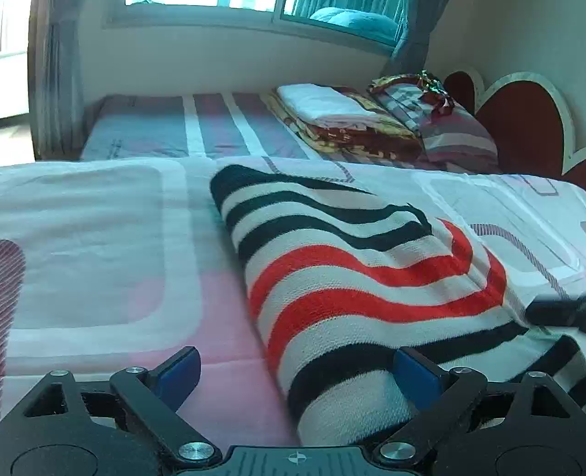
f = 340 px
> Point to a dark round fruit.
Dark round fruit not visible.
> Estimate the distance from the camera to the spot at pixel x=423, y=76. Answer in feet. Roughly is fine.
About 6 ft.
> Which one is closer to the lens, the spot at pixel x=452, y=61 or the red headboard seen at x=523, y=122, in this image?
The red headboard seen at x=523, y=122.
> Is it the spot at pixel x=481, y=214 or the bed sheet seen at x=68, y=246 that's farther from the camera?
The spot at pixel x=481, y=214.
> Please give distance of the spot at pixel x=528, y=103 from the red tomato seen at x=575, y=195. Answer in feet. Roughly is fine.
Not visible.
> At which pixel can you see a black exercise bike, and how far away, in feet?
No black exercise bike in this image.
